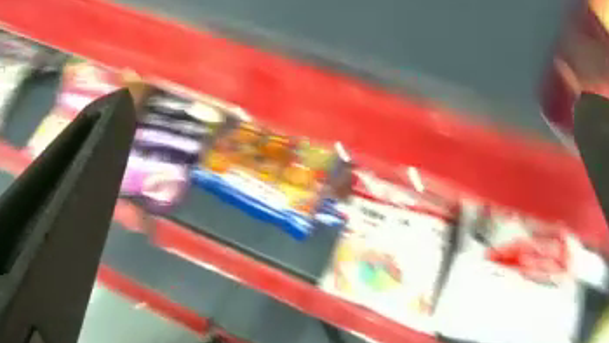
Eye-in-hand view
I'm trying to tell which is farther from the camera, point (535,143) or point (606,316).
point (606,316)
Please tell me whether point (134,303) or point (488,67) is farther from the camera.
point (134,303)
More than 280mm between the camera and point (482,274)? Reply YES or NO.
YES
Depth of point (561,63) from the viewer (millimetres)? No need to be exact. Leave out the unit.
221
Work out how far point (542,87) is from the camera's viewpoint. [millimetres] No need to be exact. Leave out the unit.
248
